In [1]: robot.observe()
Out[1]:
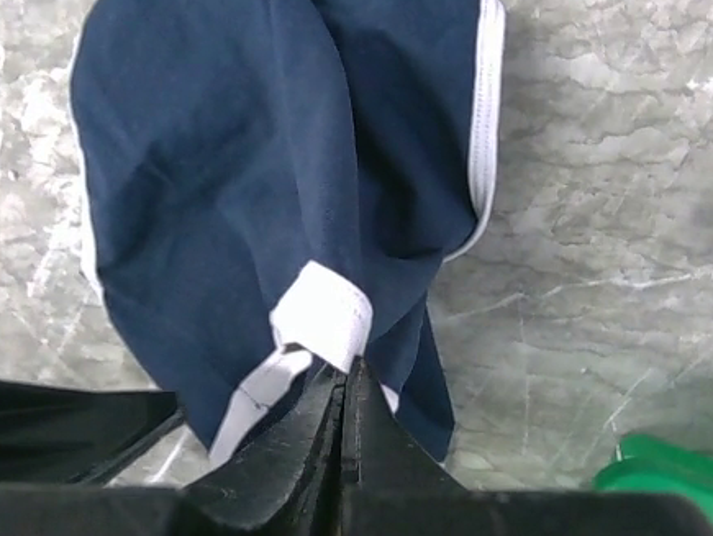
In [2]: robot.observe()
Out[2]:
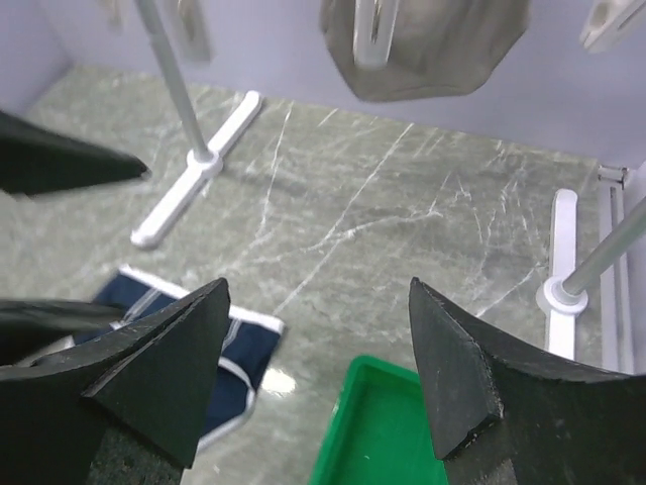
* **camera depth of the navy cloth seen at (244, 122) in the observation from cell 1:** 25.2 cm
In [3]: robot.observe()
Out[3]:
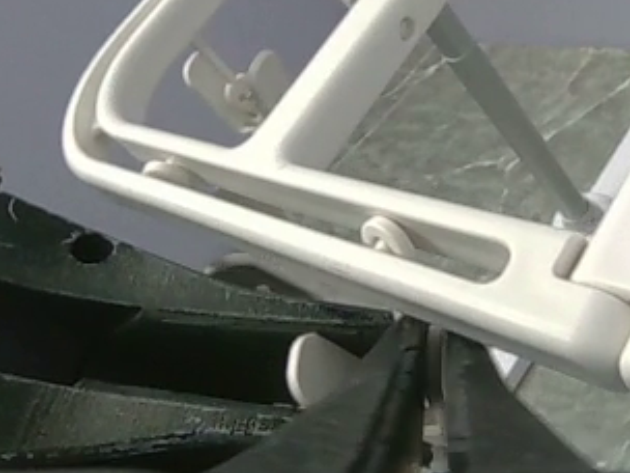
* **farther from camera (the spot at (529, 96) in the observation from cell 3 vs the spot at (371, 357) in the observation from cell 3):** the spot at (529, 96) in the observation from cell 3
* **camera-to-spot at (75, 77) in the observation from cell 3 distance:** 88.2 cm
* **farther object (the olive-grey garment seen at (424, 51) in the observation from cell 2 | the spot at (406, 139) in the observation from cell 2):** the spot at (406, 139) in the observation from cell 2
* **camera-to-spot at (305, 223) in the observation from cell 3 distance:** 16.0 cm
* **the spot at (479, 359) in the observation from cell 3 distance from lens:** 11.7 cm
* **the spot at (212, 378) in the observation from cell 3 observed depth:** 17.5 cm
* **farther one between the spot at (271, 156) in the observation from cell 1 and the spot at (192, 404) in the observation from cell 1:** the spot at (192, 404) in the observation from cell 1
